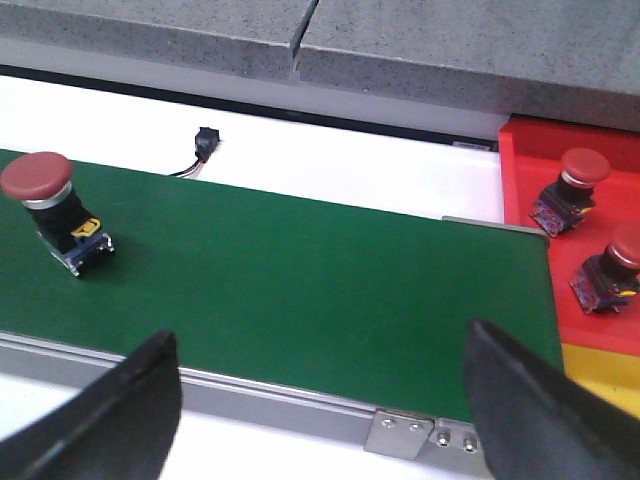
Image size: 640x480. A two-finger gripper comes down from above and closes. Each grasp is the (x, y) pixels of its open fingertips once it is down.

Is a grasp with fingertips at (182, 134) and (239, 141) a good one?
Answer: Yes

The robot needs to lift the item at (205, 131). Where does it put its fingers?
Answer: [[187, 142], [226, 148]]

